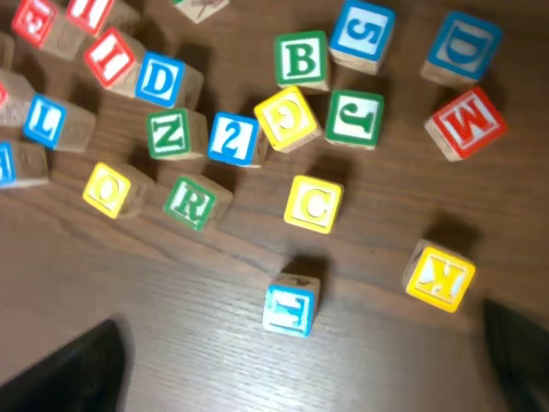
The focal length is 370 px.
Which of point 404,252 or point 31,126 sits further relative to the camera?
point 31,126

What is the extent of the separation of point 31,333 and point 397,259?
30.8 cm

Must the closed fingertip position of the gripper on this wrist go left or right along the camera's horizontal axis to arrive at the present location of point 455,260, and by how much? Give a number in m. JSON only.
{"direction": "right", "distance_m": 0.098}

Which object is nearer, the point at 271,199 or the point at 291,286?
the point at 291,286

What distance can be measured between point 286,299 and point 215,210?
2.93 inches

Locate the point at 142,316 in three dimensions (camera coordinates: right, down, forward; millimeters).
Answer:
(-103, 86, 294)

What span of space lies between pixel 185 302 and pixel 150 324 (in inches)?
1.43

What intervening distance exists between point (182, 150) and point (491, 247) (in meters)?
0.21

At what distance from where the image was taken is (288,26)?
0.820 feet

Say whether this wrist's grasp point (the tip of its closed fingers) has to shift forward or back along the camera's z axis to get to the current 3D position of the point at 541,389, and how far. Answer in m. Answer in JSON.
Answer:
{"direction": "back", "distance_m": 0.025}

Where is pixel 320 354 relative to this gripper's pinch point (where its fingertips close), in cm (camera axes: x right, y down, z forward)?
(2.9, 7.0, 16.5)

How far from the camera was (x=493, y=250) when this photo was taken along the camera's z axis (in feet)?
0.75

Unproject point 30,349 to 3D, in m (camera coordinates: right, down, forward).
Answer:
(-0.208, 0.123, 0.325)

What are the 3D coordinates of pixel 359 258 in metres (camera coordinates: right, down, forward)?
(0.058, 0.035, 0.249)

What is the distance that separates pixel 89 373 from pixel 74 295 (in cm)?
26.5

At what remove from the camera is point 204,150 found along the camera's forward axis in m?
0.26

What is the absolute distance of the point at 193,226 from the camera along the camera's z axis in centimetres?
24.4

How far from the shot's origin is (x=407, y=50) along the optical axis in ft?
0.76

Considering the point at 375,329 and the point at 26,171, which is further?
the point at 26,171

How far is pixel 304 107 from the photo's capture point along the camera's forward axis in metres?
0.22

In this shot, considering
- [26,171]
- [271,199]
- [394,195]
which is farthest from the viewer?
[26,171]

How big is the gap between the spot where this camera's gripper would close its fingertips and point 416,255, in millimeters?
153

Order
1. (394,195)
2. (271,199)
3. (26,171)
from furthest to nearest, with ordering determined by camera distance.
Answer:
(26,171), (271,199), (394,195)

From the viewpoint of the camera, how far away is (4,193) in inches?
12.58

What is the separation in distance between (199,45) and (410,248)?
204 millimetres

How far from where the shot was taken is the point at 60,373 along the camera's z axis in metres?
0.07

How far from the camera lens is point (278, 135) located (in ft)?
0.74
